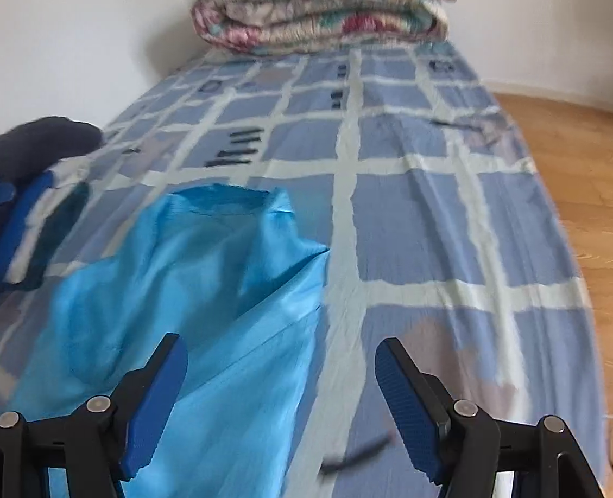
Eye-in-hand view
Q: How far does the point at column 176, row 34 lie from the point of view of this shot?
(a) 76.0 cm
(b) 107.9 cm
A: (b) 107.9 cm
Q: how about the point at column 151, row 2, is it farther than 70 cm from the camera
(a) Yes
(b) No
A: (a) Yes
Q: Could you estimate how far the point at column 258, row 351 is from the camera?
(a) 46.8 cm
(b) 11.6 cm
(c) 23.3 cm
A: (c) 23.3 cm
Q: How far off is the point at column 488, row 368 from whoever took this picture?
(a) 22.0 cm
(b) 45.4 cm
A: (a) 22.0 cm
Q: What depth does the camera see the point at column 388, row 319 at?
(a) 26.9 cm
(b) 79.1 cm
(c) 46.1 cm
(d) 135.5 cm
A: (a) 26.9 cm
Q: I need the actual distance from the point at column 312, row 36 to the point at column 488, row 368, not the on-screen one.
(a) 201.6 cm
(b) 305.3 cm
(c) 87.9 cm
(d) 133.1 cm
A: (c) 87.9 cm
